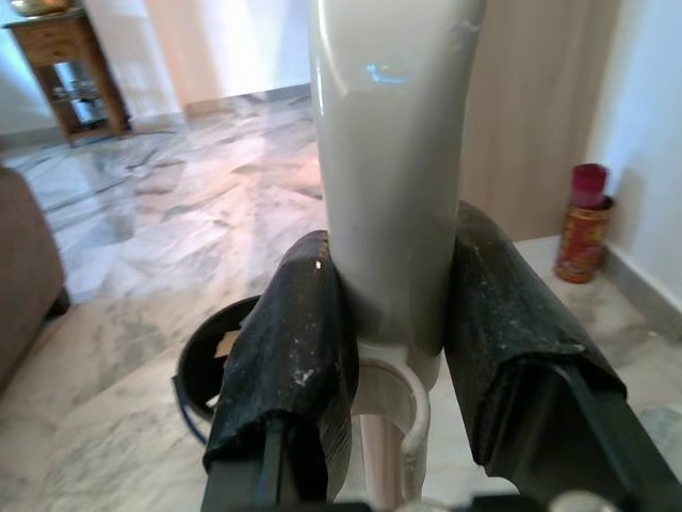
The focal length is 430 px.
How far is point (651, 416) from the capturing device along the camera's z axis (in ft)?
2.716

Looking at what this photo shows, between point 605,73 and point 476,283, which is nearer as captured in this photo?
point 476,283

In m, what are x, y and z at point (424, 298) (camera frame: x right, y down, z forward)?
(0.013, 0.008, 0.069)

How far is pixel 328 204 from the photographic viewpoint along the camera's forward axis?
71mm

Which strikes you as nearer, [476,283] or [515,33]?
[476,283]

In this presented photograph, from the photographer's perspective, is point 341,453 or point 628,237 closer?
point 341,453

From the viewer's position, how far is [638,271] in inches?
39.30

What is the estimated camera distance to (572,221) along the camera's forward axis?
1.030 m

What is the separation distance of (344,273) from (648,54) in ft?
3.560

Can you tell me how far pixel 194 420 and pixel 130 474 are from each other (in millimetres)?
310

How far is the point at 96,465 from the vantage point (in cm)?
89.2

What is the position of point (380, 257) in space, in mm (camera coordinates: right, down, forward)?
(5, 1, 65)

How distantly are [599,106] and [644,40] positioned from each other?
176mm

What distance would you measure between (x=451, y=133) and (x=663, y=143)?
3.434ft

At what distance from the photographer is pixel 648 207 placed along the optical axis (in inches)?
37.01

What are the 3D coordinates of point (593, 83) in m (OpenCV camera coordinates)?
(0.577, -0.392, 1.010)

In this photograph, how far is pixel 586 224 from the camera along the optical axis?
3.300 feet

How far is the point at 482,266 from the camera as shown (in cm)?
6.6

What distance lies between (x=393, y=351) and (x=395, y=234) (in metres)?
0.021

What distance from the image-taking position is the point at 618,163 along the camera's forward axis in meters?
1.006
